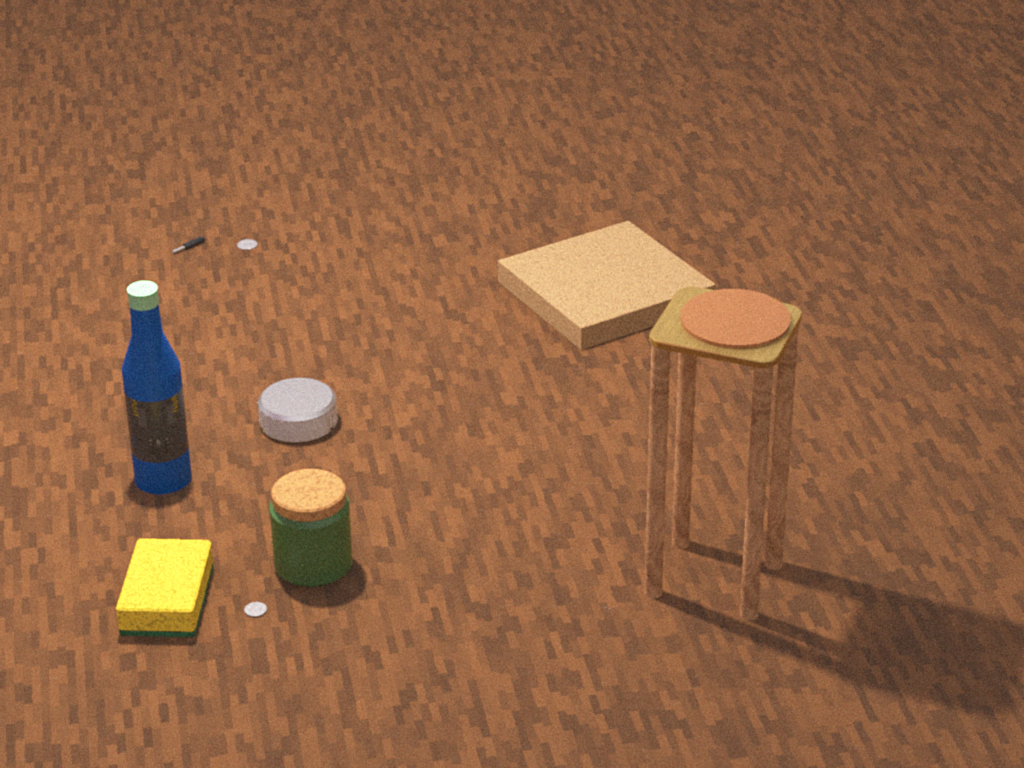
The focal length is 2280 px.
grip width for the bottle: 0.06 m
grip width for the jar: 0.08 m
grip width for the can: 0.08 m
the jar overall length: 0.11 m
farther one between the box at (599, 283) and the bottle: the box
